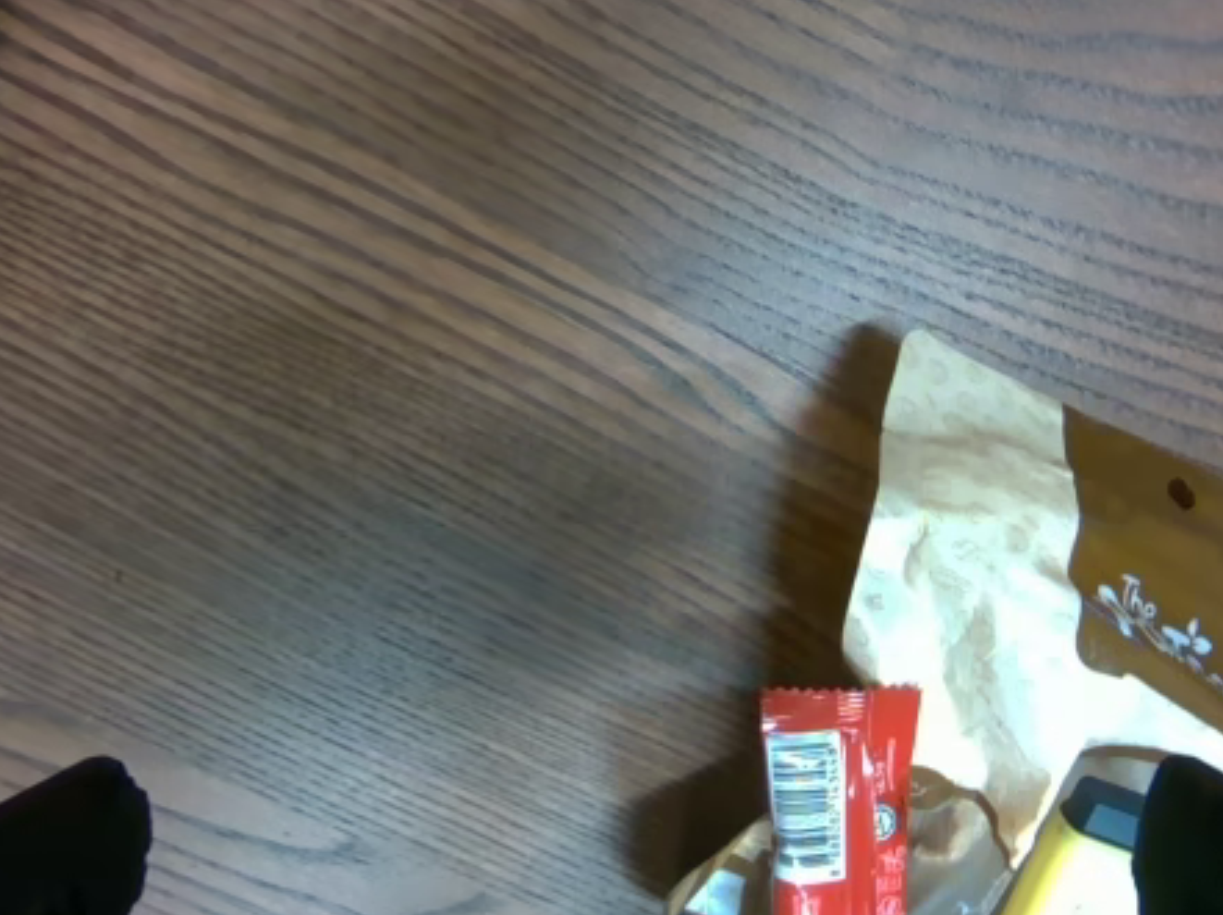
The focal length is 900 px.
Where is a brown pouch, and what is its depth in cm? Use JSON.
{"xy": [1102, 605], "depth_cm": 18.4}
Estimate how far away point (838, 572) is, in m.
0.227
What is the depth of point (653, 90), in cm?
20.1
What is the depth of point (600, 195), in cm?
20.6
